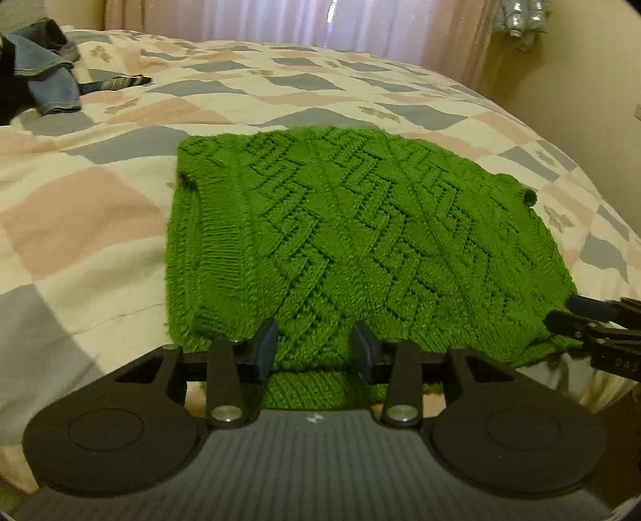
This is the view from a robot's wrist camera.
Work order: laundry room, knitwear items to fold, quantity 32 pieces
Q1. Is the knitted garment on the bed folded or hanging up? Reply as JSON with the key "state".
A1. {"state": "folded"}

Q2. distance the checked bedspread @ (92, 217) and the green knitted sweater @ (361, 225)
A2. 0.210 m

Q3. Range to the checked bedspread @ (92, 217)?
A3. 0.185 m

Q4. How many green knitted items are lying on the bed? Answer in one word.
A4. One

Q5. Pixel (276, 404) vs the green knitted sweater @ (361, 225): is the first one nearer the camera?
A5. Yes

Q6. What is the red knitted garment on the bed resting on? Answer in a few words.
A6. It's green, on a patterned bedspread.

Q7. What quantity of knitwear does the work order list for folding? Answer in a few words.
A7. 32 pieces

